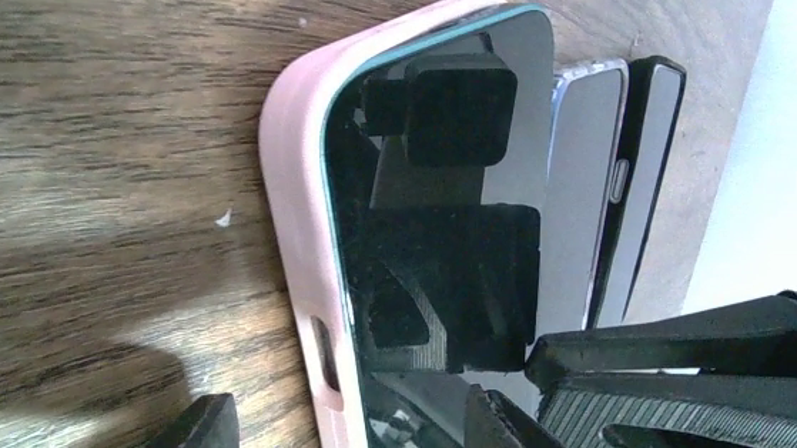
Question: Which gripper-frame move puts the fingers right at the pale pink phone case seen at 317,280?
A: 0.6 centimetres left, then 2.2 centimetres down, then 1.1 centimetres forward
B: 0.6 centimetres left, then 2.2 centimetres up, then 1.1 centimetres forward
Answer: B

